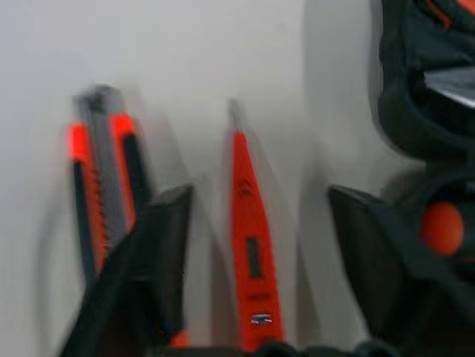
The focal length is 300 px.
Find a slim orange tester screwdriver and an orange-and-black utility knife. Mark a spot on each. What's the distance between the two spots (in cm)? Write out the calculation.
Slim orange tester screwdriver: pixel (249, 245), depth ≈ 11.8 cm
Orange-and-black utility knife: pixel (97, 187), depth ≈ 11.6 cm
Gap across the image ≈ 6.5 cm
Depth gap = 11.8 - 11.6 = 0.2 cm
Straight-line distance = √(gap across the image² + depth gap²) = √(6.5² + 0.2²) = 6.5 cm
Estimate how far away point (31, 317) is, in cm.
10.7
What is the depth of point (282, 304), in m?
0.117
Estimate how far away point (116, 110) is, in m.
0.129
